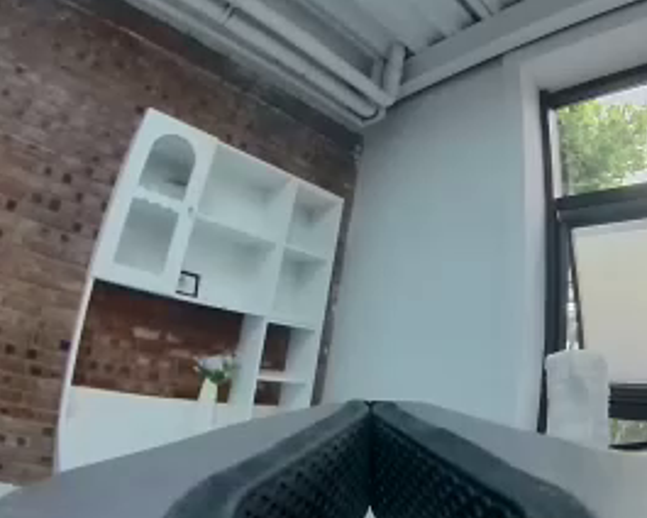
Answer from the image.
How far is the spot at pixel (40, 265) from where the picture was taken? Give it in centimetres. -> about 130.3cm
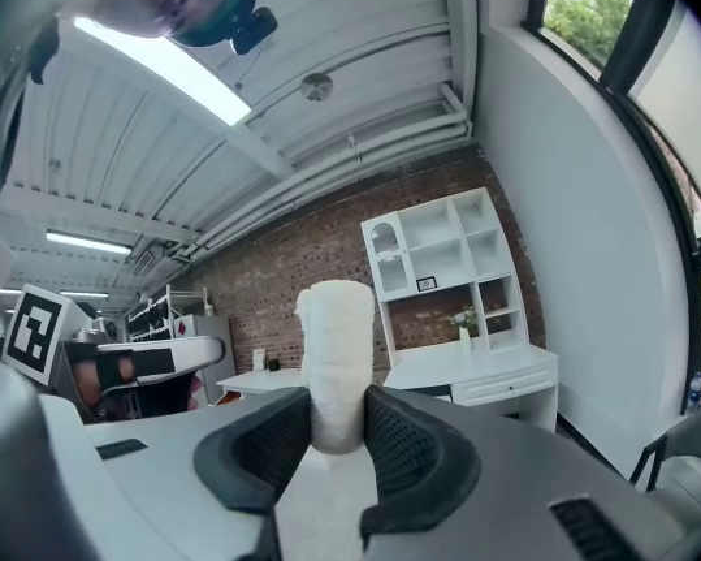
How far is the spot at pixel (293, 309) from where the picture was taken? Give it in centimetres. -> about 206.7cm
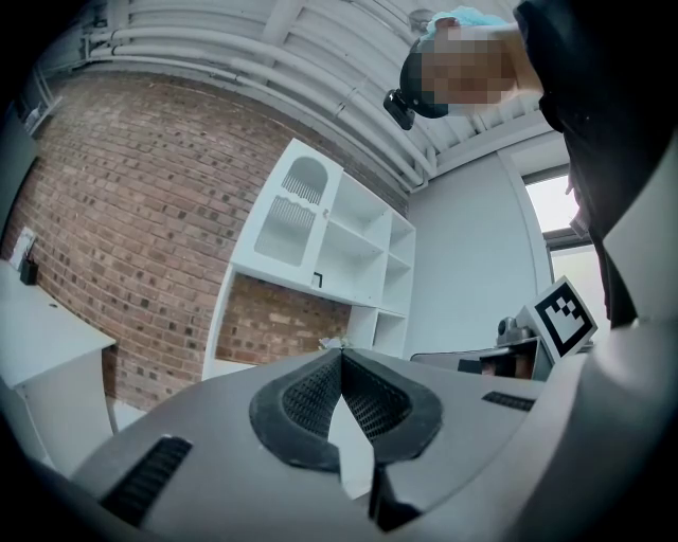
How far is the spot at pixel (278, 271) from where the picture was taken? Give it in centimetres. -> about 54.3cm
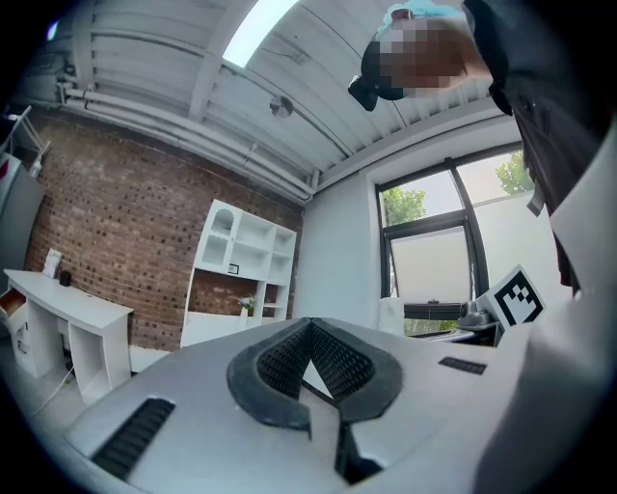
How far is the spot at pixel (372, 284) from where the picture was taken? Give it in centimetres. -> about 126.9cm
